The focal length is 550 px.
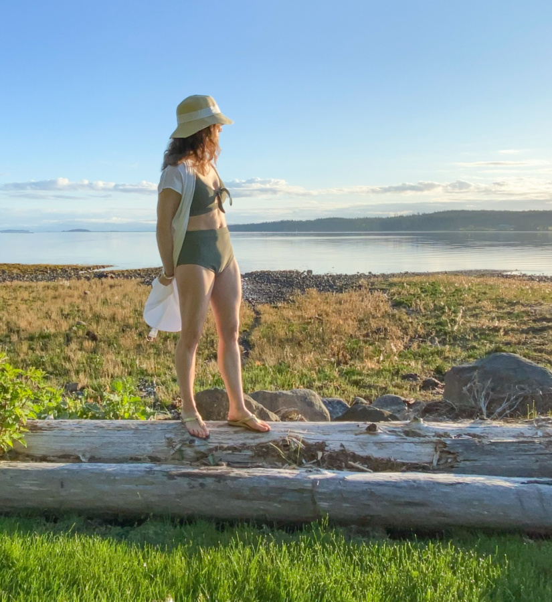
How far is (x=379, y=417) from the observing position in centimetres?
619

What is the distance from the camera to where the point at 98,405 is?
574cm

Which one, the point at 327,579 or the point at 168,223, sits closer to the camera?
the point at 327,579

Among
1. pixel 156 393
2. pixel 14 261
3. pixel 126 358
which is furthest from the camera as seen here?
pixel 14 261

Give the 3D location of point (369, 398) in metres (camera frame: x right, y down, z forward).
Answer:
(1.53, 1.59, 9.01)

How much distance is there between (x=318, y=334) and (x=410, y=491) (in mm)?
11177

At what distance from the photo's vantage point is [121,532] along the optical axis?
147 inches

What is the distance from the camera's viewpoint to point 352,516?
145 inches

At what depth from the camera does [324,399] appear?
7.93m

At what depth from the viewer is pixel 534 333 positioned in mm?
13984

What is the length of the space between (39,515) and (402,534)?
8.57 ft

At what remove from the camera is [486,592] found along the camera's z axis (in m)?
2.81

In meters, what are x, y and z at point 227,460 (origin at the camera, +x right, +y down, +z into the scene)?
(-0.38, 1.26, 4.34)

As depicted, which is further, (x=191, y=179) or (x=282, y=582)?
(x=191, y=179)

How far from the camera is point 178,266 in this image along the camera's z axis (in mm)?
4410

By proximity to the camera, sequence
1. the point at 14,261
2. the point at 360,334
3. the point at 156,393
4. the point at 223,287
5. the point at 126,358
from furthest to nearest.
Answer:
the point at 14,261 → the point at 360,334 → the point at 126,358 → the point at 156,393 → the point at 223,287

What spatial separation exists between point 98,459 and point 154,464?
26.5 inches

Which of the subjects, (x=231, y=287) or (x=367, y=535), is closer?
(x=367, y=535)

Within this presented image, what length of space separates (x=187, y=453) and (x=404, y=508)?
1.74 meters

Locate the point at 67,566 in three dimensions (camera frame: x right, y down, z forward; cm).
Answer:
(-113, 144, 297)

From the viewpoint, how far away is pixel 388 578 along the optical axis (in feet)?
9.42

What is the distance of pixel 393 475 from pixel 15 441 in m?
3.14

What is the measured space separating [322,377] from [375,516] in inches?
263
